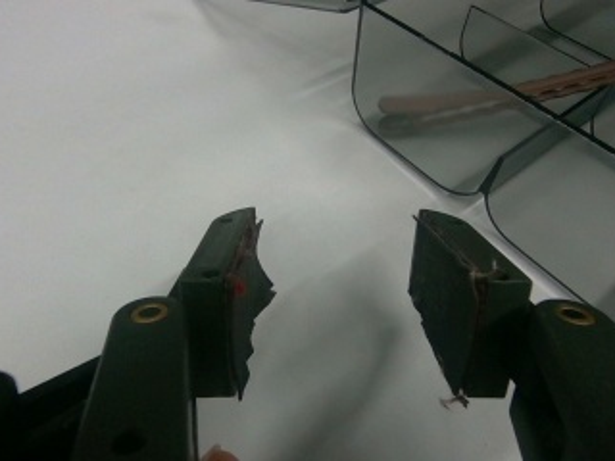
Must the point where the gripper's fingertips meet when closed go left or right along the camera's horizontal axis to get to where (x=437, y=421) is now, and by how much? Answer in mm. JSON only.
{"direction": "right", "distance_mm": 25}

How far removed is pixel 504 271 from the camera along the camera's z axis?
6.6cm

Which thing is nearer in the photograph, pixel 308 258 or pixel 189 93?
pixel 308 258

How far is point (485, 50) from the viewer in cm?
17.5

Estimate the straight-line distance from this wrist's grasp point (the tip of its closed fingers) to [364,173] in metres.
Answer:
0.046

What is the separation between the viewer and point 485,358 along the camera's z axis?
0.070 meters

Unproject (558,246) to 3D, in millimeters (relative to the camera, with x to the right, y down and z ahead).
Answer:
(77, 5, 130)

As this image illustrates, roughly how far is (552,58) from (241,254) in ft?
0.594

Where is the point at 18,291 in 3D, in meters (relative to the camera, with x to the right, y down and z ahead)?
(-0.084, 0.018, 0.119)

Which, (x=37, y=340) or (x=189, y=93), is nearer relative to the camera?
(x=37, y=340)

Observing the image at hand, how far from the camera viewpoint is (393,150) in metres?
0.153

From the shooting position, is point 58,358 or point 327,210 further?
point 327,210

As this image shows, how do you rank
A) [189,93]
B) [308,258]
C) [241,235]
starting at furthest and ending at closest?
1. [189,93]
2. [308,258]
3. [241,235]

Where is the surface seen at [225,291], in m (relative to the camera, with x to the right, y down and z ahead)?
(-0.014, 0.010, 0.069)

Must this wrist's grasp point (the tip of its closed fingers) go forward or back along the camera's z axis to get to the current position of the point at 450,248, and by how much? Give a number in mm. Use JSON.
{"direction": "back", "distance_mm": 39}

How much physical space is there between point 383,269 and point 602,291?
0.063 meters

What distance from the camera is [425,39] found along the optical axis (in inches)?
4.51

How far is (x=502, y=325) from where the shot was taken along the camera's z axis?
67 mm

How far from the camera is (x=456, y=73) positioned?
0.369ft

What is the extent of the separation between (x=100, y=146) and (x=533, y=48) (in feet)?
0.626

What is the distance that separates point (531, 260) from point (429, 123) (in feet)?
0.170

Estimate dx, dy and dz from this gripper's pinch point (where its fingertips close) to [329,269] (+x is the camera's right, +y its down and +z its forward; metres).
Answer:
(0.000, 0.004, 0.012)

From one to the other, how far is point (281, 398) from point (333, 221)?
57 mm

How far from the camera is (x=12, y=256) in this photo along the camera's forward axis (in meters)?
0.125

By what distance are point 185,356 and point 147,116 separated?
130mm

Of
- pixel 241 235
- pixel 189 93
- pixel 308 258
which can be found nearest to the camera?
pixel 241 235

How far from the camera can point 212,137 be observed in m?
0.157
